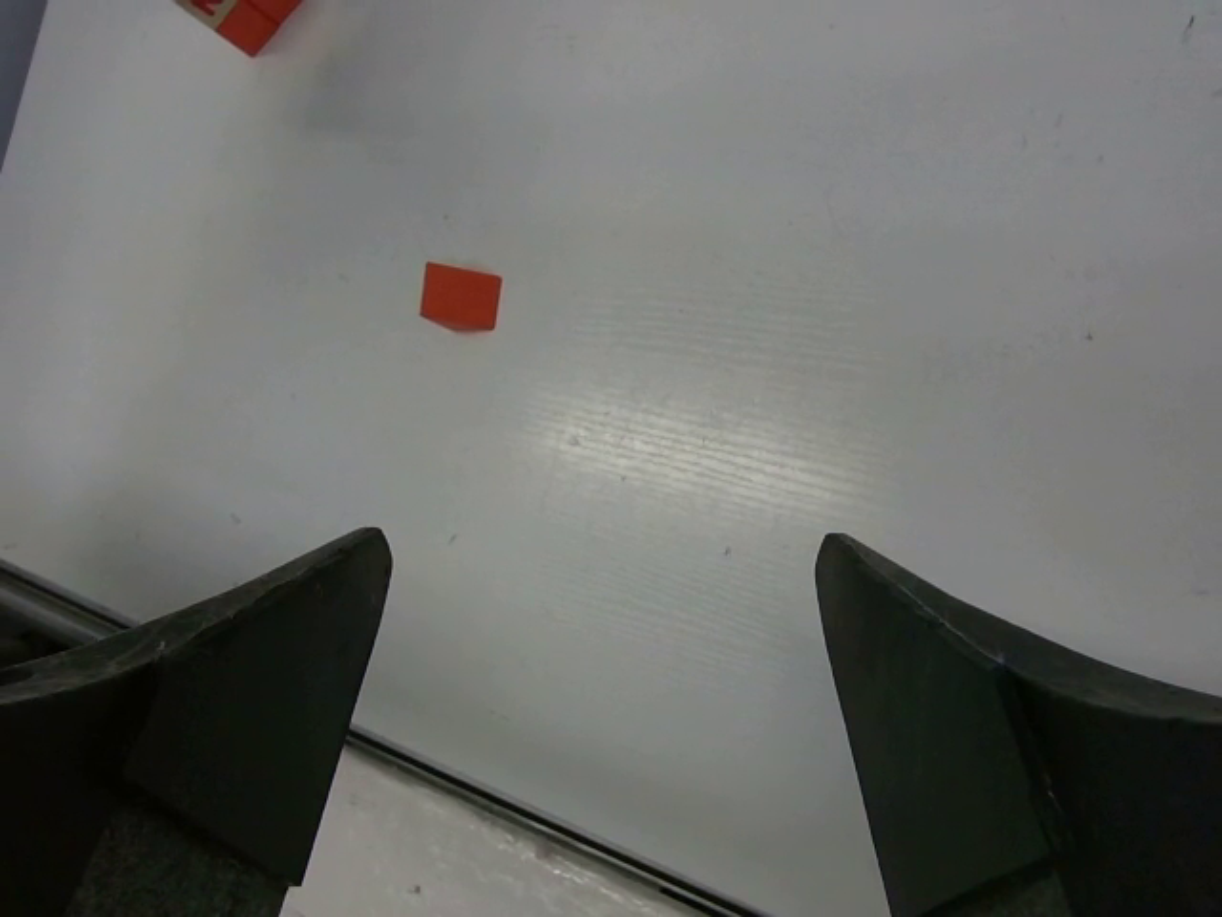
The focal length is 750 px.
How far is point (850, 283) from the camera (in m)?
0.316
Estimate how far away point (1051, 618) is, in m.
0.269
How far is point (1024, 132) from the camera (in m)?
0.295
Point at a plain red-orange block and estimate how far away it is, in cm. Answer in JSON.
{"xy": [461, 300], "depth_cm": 39.8}
